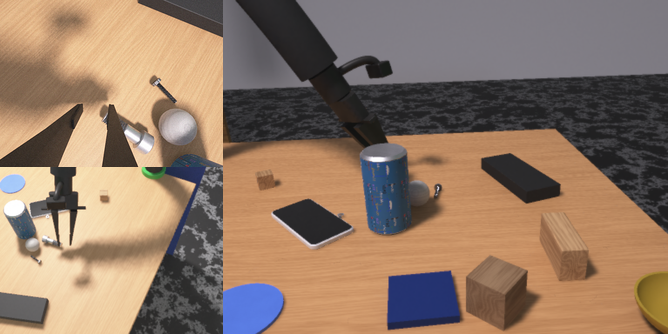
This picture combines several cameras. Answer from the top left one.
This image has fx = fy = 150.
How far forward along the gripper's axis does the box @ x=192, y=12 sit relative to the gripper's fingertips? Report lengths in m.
The box @ x=192, y=12 is 0.087 metres ahead.
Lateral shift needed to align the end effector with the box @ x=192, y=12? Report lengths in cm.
Should be 13.3 centimetres right.
